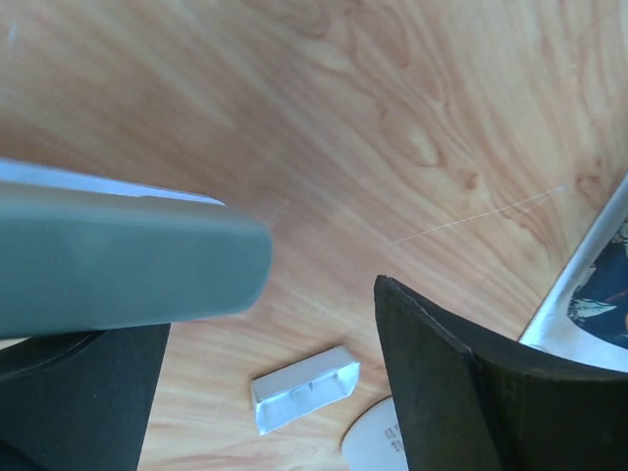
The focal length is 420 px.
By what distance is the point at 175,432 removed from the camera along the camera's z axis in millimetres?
204

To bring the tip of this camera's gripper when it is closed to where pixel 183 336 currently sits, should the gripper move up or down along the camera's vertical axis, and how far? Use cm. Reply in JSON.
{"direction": "down", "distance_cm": 2.5}

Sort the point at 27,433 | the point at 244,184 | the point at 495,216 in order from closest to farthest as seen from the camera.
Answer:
the point at 27,433, the point at 244,184, the point at 495,216

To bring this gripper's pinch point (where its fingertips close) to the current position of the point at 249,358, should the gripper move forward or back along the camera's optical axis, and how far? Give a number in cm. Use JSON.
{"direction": "forward", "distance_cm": 5.3}

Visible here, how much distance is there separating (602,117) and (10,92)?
0.272m

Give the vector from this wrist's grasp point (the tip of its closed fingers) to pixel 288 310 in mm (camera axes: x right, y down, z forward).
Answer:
(8, 18, 47)

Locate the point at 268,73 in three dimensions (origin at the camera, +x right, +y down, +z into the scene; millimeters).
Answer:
(-14, -50, 128)

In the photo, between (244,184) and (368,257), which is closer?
(244,184)

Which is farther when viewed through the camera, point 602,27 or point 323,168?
point 602,27

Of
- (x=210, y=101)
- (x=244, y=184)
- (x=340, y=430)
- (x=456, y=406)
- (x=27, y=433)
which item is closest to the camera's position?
(x=27, y=433)

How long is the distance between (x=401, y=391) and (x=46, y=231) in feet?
0.319

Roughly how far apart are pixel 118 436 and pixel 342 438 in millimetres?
240

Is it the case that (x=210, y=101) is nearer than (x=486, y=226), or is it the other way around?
(x=210, y=101)

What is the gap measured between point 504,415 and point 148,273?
0.074 m

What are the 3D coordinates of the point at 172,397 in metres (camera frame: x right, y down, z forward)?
(-0.065, 0.075, 0.188)

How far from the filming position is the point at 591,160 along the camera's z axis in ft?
0.849

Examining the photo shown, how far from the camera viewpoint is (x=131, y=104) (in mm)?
112

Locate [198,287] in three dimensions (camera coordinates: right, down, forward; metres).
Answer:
(-0.030, 0.013, 0.107)

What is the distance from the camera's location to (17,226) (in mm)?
70

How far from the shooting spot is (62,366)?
7.0 cm

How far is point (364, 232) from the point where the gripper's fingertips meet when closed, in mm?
64

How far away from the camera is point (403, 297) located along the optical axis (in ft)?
0.388

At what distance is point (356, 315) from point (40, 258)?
6.79 inches

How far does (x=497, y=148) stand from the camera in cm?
20.8

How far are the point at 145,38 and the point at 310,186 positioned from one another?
7.8cm

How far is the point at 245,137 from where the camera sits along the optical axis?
13.7 centimetres

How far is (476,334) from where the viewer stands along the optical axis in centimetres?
9.5
